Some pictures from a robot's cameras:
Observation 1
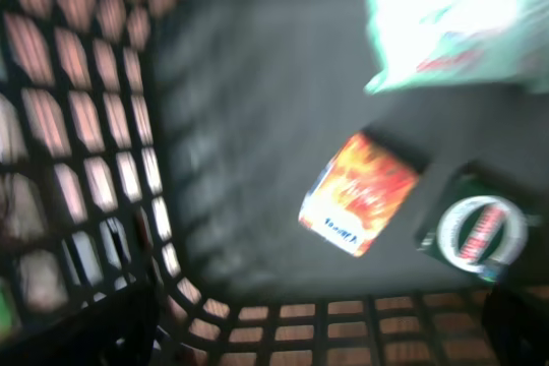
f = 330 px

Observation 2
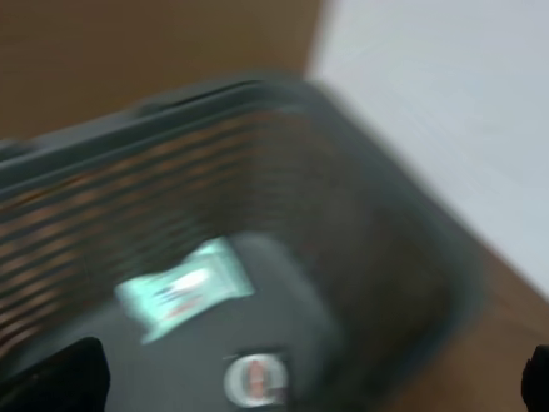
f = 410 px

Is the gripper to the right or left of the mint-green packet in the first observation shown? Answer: Left
